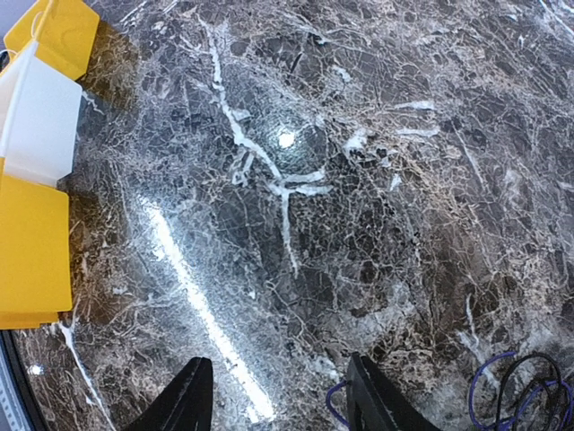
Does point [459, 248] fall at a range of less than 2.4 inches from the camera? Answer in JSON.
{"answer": false}

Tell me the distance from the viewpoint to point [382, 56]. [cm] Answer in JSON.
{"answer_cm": 16.3}

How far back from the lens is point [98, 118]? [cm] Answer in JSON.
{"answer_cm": 23.7}

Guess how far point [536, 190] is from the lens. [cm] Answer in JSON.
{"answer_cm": 12.3}

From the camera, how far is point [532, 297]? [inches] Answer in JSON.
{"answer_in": 4.5}

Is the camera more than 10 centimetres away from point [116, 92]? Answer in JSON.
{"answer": true}

